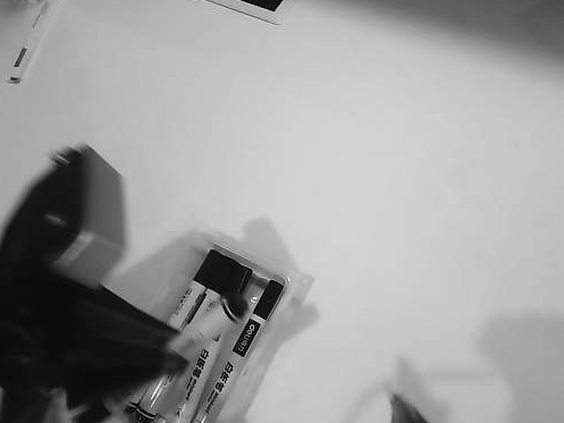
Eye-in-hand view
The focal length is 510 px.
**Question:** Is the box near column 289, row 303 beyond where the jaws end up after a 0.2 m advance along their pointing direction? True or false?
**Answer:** true

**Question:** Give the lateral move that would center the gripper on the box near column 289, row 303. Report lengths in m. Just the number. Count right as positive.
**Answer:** 0.017

